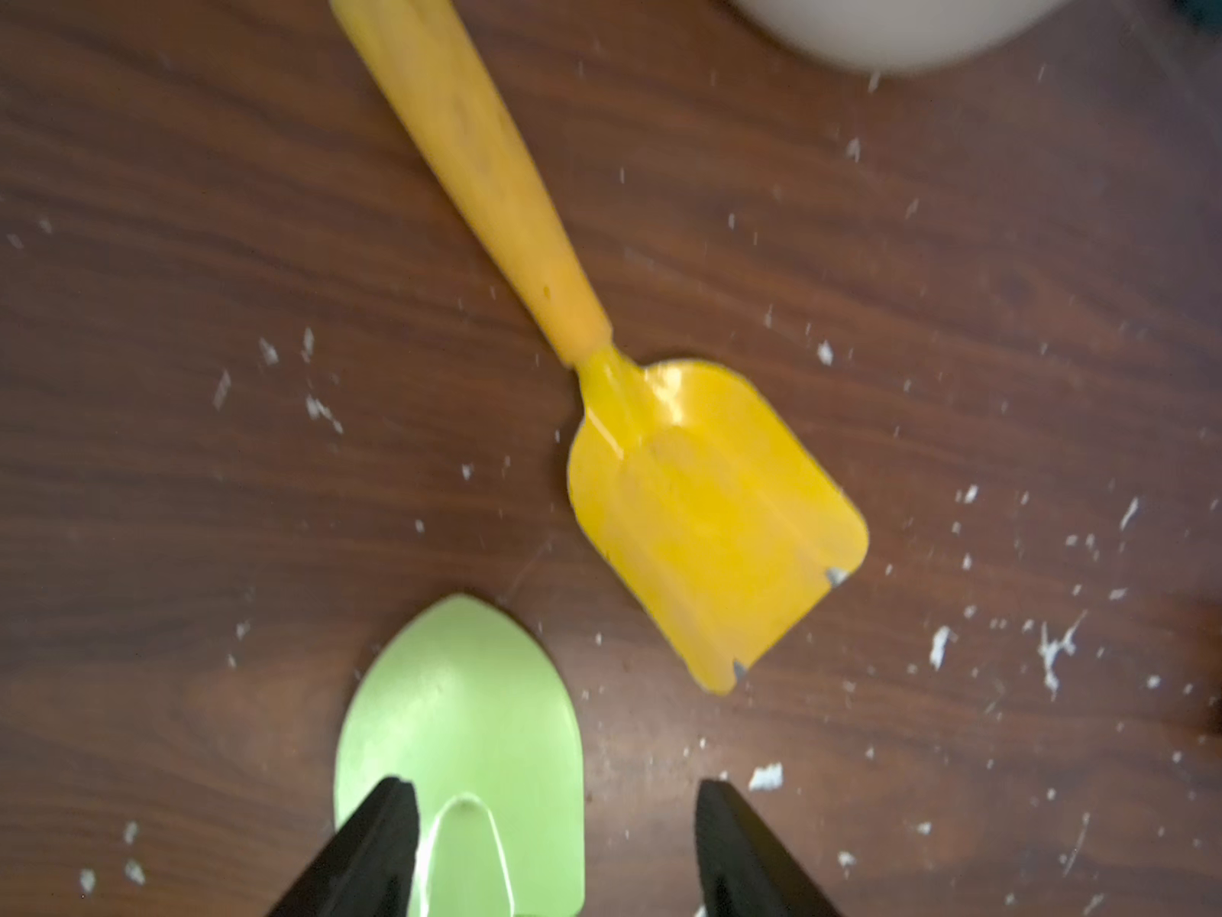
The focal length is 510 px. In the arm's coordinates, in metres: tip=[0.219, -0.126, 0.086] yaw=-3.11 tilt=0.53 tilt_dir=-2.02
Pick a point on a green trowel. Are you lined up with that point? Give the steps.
Green trowel: at (457, 740)
Going straight down, the gripper lands at: (494, 669)
Error right in the image: about -0.011 m
Error up in the image: about -0.020 m
Image right, in the arm's axes = (cos(yaw), sin(yaw)) = (cos(-3.11), sin(-3.11)) = (-1.000, -0.032)
Image up, in the arm's axes = (-sin(yaw), cos(yaw)) = (0.032, -1.000)
Move = error right * image right + error up * image up = -0.011 * (-1.000, -0.032) + (-0.020) * (0.032, -1.000) = (0.010, 0.020) m
Goal = tip + move = (0.219, -0.126) + (0.010, 0.020) = (0.229, -0.106) m
Length of the move = sqrt(0.010^2 + 0.020^2) = 0.022 m
Lined up (within 0.02 m)? 0.022 >= 0.02, so no
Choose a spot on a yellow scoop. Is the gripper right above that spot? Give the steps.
Yellow scoop: at (703, 508)
Going straight down, the gripper lands at: (494, 669)
Error right in the image: about 0.068 m
Error up in the image: about 0.046 m
Image right, in the arm's axes = (cos(yaw), sin(yaw)) = (cos(-3.11), sin(-3.11)) = (-1.000, -0.032)
Image up, in the arm's axes = (-sin(yaw), cos(yaw)) = (0.032, -1.000)
Move = error right * image right + error up * image up = 0.068 * (-1.000, -0.032) + 0.046 * (0.032, -1.000) = (-0.067, -0.048) m
Goal = tip + move = (0.219, -0.126) + (-0.067, -0.048) = (0.152, -0.174) m
Length of the move = sqrt((-0.067)^2 + (-0.048)^2) = 0.082 m
Lined up (within 0.02 m)? 0.082 >= 0.02, so no
